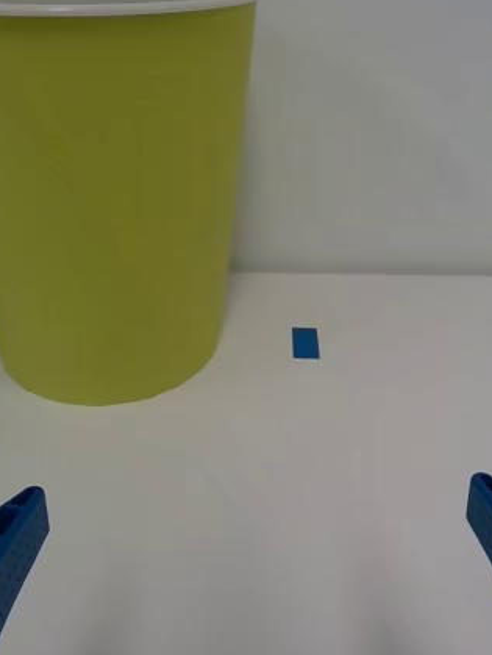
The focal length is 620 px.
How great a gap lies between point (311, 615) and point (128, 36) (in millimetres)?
265

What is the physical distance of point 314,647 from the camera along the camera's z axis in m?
0.266

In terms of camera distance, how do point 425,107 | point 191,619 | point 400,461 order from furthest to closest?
point 425,107, point 400,461, point 191,619

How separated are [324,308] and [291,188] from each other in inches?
3.99

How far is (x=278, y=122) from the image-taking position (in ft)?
1.516

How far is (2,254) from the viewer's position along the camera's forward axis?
32.5cm

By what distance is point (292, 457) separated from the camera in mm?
358

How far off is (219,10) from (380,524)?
26.4 cm

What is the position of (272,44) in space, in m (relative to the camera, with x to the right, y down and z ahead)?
(0.019, -0.200, 0.428)

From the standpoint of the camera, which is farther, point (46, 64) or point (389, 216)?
point (389, 216)

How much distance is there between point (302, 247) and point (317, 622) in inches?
12.78

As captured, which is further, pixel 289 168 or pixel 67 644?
pixel 289 168

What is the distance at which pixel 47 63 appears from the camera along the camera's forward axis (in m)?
0.253

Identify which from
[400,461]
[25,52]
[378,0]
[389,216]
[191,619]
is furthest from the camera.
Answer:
[389,216]

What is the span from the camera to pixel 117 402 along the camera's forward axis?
39.0 centimetres

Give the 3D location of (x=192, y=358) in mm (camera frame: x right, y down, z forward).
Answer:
(-35, 20, 406)

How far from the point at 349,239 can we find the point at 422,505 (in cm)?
25.9

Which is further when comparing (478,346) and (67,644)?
(478,346)

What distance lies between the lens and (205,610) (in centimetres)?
27.9

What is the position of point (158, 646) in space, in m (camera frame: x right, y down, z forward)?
(-0.038, 0.138, 0.266)

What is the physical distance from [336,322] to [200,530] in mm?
212

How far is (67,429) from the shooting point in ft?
1.219

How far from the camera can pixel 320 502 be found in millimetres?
331
